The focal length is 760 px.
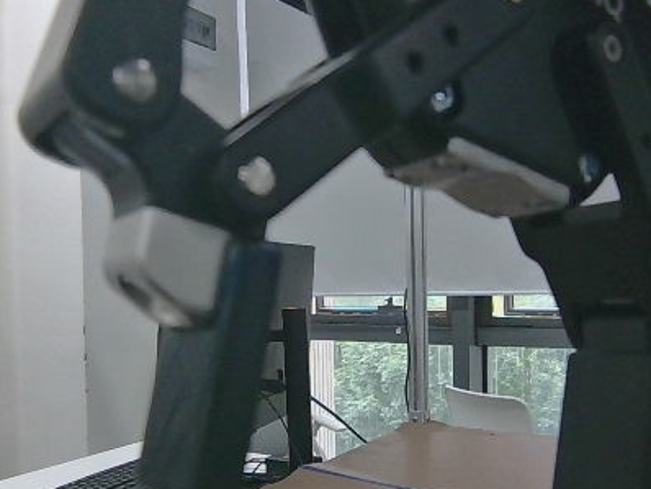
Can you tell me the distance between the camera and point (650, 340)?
15.4 centimetres

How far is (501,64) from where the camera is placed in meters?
0.13

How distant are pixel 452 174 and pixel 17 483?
1.50 m

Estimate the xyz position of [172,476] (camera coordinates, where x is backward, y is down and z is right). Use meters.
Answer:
(-0.111, 0.034, -0.023)

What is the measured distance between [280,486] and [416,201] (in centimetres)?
62.7

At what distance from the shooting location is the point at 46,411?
2353mm

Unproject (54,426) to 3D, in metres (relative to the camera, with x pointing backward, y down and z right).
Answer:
(-2.338, 0.563, -0.839)

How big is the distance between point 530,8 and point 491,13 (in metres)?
0.01

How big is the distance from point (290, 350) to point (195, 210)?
44.70 inches

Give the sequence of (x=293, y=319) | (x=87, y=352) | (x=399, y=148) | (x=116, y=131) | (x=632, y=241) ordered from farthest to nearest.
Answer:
(x=87, y=352) > (x=293, y=319) > (x=632, y=241) > (x=399, y=148) > (x=116, y=131)

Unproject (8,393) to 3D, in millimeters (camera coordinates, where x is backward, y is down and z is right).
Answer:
(-2430, 478, -1016)

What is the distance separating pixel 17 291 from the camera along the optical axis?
7.954 feet

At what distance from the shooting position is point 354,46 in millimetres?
127

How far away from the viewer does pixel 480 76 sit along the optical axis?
129mm

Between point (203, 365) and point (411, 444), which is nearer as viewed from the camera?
point (203, 365)

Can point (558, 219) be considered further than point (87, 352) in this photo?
No

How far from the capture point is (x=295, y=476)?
1.05m

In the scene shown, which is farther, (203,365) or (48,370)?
(48,370)

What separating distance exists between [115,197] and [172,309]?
18 millimetres

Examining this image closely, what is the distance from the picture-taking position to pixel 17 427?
2412mm

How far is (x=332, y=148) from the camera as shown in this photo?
120 mm

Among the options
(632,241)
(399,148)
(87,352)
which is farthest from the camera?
(87,352)
